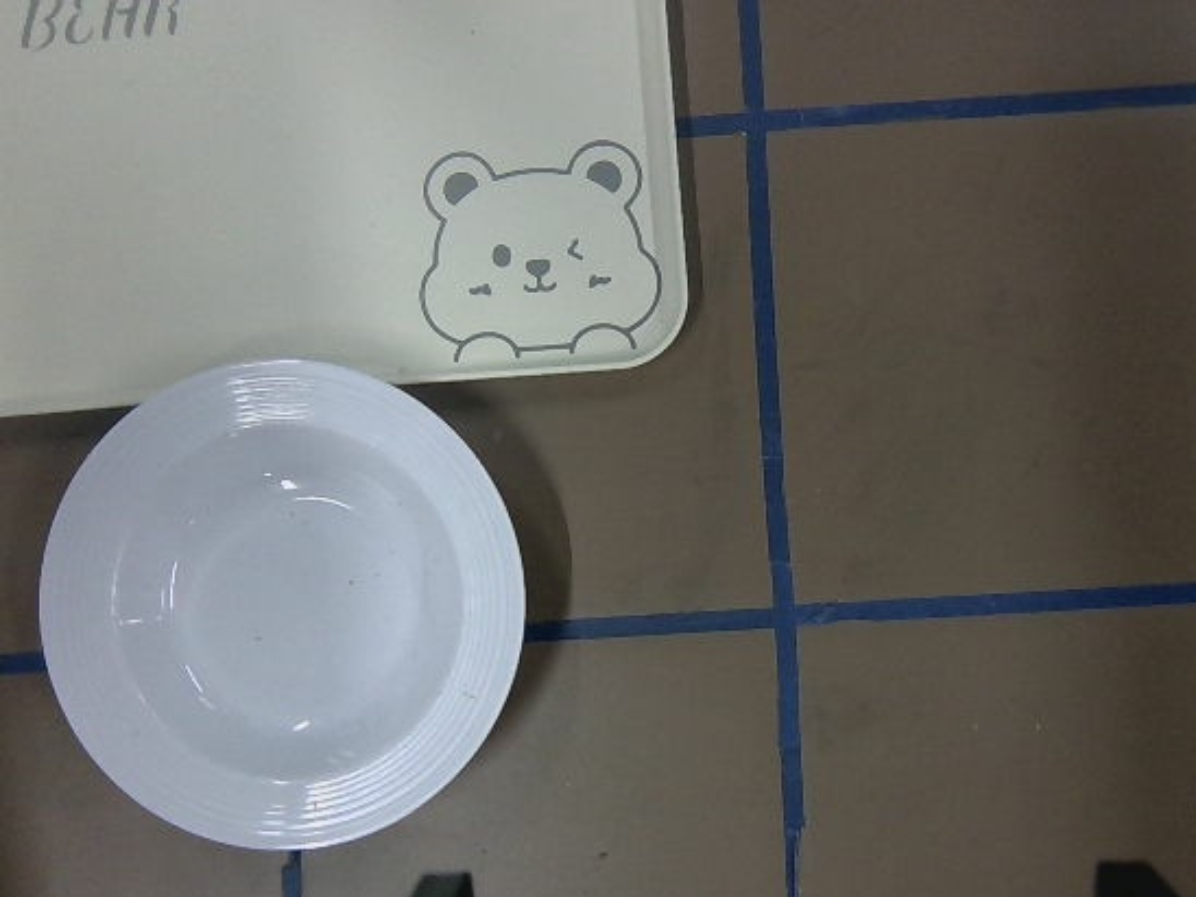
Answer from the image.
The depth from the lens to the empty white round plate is 48.5 centimetres.
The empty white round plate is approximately 22.1 centimetres in width.
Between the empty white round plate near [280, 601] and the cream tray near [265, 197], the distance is 19.6 centimetres.
